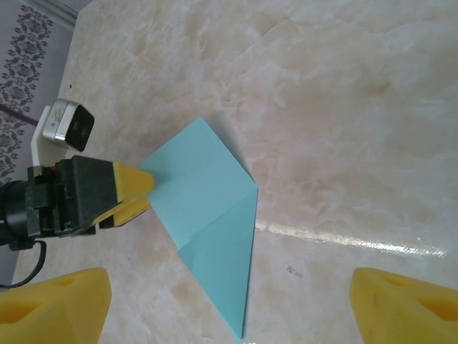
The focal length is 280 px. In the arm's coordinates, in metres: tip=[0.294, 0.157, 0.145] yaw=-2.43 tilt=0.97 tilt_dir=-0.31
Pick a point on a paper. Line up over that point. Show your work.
Paper: at (204, 196)
Spot straight below the gripper: (347, 274)
Error right in the picture ≈ -0.120 m
Error up in the picture ≈ 0.072 m
Picture right, in the arm's axes = (cos(yaw), sin(yaw)) = (cos(-2.43), sin(-2.43)) = (-0.757, -0.653)
Picture up, in the arm's axes = (-sin(yaw), cos(yaw)) = (0.653, -0.757)
Move = error right * picture right + error up * picture up = -0.120 * (-0.757, -0.653) + 0.072 * (0.653, -0.757) = (0.138, 0.024) m
Goal = tip + move = (0.294, 0.157) + (0.138, 0.024) = (0.432, 0.181) m
Length of the move = sqrt(0.138^2 + 0.024^2) = 0.140 m
Lined up already (within 0.02 m)? 0.140 >= 0.02, so no
